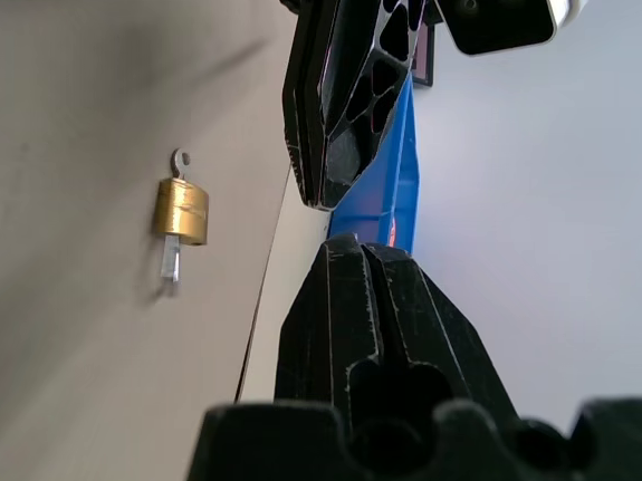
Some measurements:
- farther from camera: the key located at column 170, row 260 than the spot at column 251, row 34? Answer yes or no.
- no
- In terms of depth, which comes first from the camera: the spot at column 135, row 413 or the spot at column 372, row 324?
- the spot at column 372, row 324
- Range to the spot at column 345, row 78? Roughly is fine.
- 0.11 m
